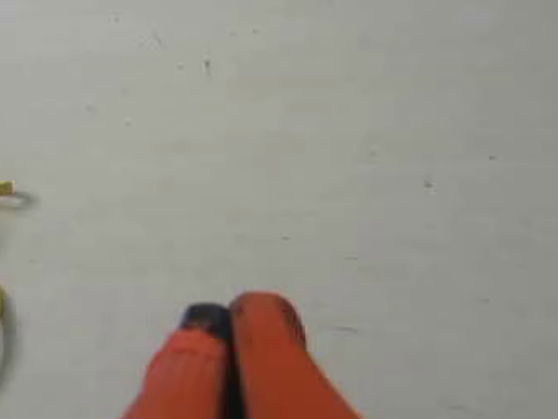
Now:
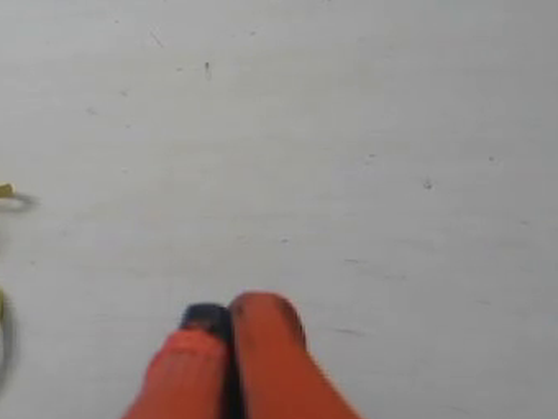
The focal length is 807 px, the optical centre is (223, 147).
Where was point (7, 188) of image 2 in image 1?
[7, 185]
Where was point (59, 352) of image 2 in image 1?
[60, 350]
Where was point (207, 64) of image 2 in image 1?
[208, 63]
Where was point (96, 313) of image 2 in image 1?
[96, 311]
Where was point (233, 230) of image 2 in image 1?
[234, 229]
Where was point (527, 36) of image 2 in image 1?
[528, 36]
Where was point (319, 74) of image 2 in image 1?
[319, 73]
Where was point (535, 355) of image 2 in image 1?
[534, 355]
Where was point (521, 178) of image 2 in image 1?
[520, 177]
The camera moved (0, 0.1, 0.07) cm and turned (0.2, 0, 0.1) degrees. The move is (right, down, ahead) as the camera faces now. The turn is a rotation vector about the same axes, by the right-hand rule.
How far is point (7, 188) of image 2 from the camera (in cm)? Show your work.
In image 1: (7, 185)
Lens distortion: small
Without the rotation = (7, 185) rotated by (-0.2, 0, -0.1) degrees = (7, 188)
Shift in x = 7 − 7 = 0 px, too small to triangulate
Estimated depth ≈ 42.1 cm
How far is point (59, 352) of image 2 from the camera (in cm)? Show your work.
In image 1: (60, 350)
Lens distortion: small
Without the rotation = (60, 350) rotated by (-0.2, 0, -0.1) degrees = (60, 353)
Shift in x = 60 − 59 = 1 px, too small to triangulate
Estimated depth ≈ 33.9 cm
